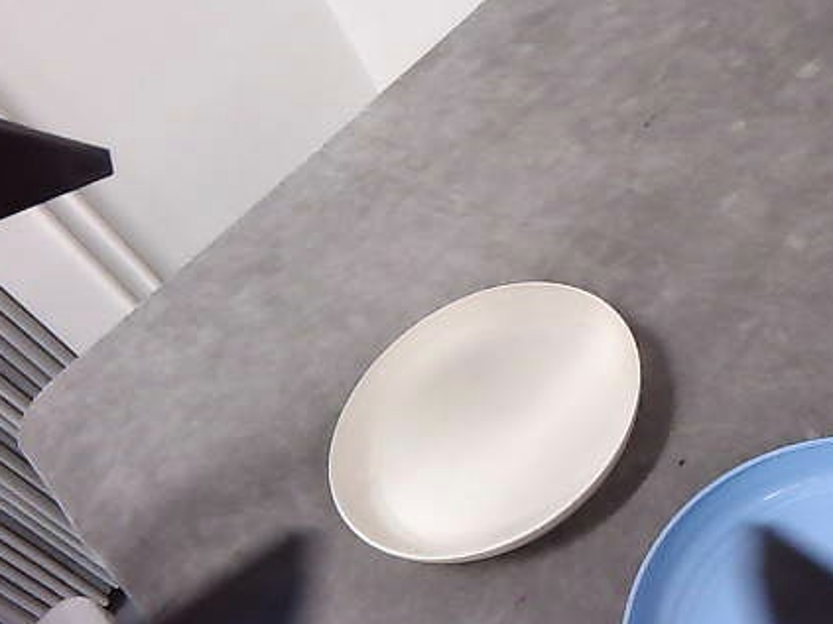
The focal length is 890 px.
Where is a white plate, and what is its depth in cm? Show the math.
Position in the image: (493, 416)
Endpoints: (369, 540), (605, 303)
Size in pixels = sqrt((605 - 369)**2 + (540 - 303)**2) = 334 px
Real size ~ 19.5 cm
Distance = focal length * real size / size in pixels = 890 * 19.5 / 334 = 52.0 cm
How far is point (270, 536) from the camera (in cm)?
55.8
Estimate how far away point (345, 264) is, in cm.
71.7
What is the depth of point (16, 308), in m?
1.313
